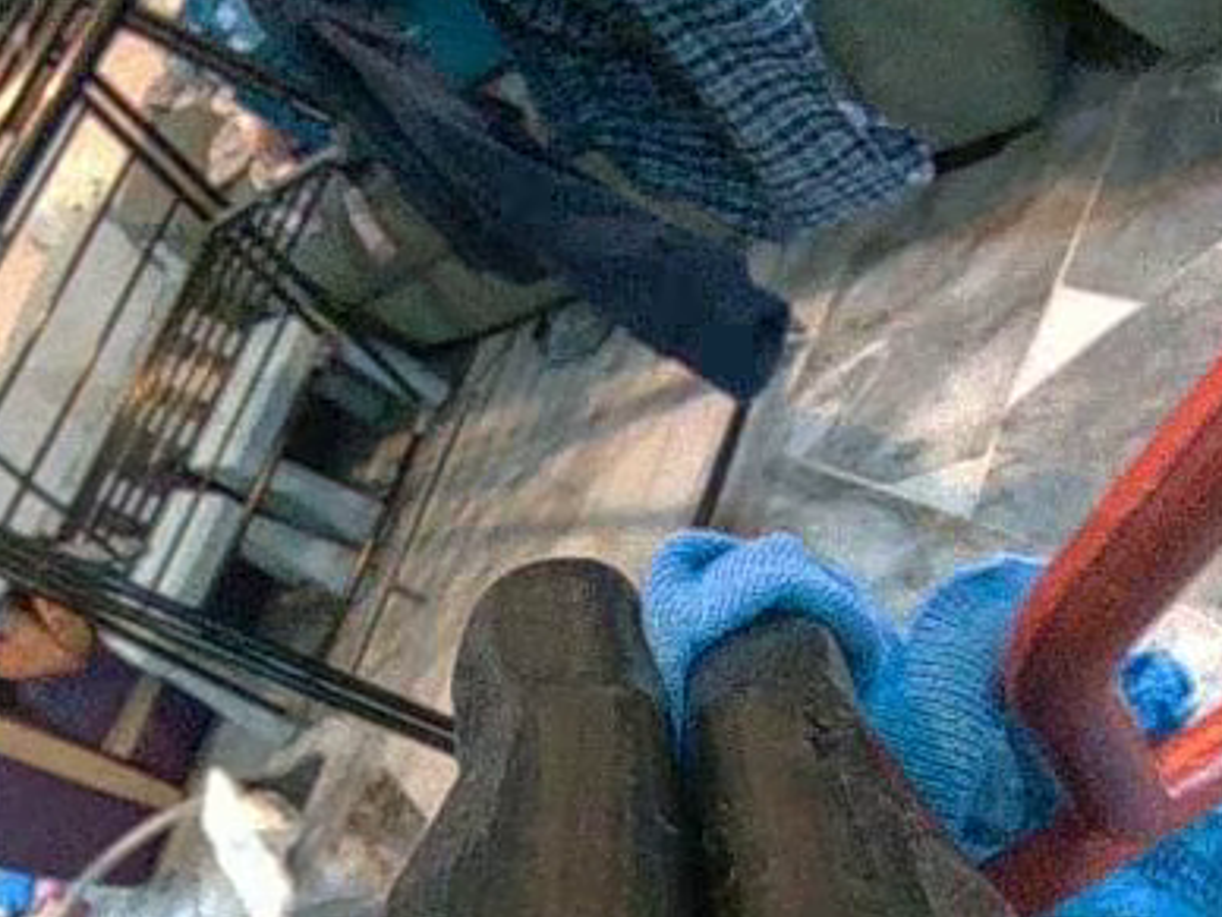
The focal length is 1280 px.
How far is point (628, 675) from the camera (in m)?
0.079
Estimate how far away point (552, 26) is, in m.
0.825
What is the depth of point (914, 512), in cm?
119.2
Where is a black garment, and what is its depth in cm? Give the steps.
Pixel: (436, 143)
Edge pixels: (254, 12), (770, 373)
Span in pixels = sqrt((770 - 254)^2 + (373 - 12)^2) = 630 px
True span ≈ 38.2 cm
Depth = focal length * true span / span in pixels = 1280 * 38.2 / 630 = 77.6 cm
